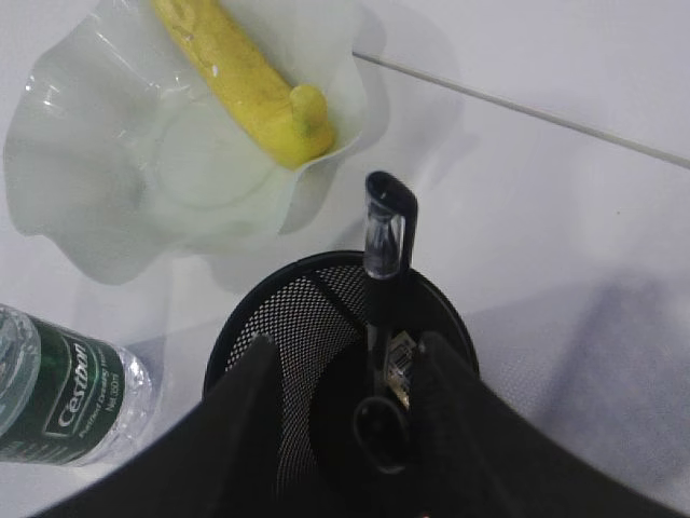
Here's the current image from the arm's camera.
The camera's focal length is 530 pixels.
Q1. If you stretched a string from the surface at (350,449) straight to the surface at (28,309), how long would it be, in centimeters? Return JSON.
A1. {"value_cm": 22.7}

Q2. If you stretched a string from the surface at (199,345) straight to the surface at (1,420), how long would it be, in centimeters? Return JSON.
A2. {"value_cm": 10.3}

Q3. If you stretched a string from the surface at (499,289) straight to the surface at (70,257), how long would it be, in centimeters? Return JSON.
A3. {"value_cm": 20.9}

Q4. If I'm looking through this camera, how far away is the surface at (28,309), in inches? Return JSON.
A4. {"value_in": 13.1}

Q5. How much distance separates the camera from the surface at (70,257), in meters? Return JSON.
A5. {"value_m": 0.261}

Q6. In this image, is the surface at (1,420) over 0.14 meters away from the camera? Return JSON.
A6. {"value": true}

